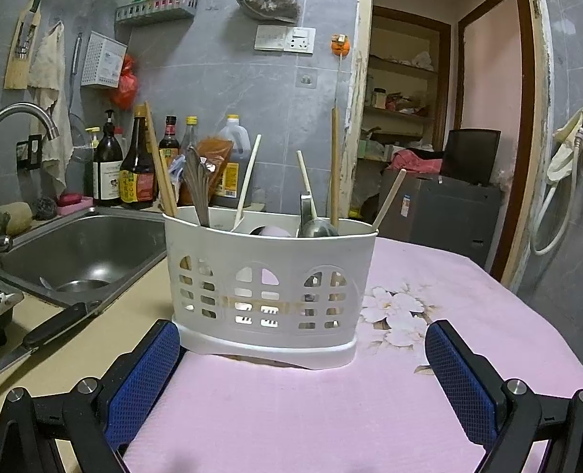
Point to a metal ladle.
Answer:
(315, 222)

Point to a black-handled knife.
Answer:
(41, 333)

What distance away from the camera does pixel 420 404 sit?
8.16 inches

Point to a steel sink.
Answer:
(80,256)

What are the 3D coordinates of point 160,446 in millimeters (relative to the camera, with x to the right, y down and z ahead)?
(-90, 142, 149)

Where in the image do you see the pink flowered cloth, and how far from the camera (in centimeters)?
[298, 434], 17.9 centimeters

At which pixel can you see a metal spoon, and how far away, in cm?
[196,183], 20.0 cm

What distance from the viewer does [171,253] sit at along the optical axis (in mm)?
247

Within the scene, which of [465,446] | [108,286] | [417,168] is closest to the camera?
[465,446]

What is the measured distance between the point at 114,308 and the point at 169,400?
152 millimetres

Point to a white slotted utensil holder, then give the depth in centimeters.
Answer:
[268, 294], 23.4 centimeters

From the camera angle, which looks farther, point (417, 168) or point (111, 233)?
point (417, 168)

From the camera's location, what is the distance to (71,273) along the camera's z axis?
54.0 cm

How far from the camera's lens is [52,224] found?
1.682 ft

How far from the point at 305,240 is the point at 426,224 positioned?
1171 millimetres

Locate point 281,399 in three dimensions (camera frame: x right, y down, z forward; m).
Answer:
(-0.009, 0.131, 0.213)

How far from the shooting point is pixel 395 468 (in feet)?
0.482

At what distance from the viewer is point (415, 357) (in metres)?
0.269

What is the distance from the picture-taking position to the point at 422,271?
1.626ft

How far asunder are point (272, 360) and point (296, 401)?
0.054m

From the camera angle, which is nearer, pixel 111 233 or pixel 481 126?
pixel 111 233

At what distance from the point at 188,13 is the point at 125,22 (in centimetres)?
22.2

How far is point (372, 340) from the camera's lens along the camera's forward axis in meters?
0.297
